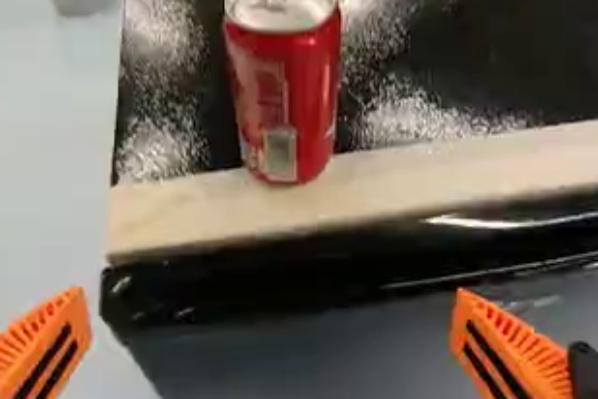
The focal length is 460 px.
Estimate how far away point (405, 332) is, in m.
0.30
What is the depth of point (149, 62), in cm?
37.6
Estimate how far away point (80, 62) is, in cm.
177.4
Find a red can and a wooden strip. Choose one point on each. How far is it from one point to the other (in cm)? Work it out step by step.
Red can: at (283, 14), depth ≈ 21.2 cm
Wooden strip: at (219, 208), depth ≈ 27.2 cm
Offset in the image plane ≈ 9.7 cm
Depth offset = 27.2 − 21.2 = 6.0 cm
Total distance = √(offset in the image plane² + depth offset²) = √(9.7² + 6.0²) = 11.4 cm
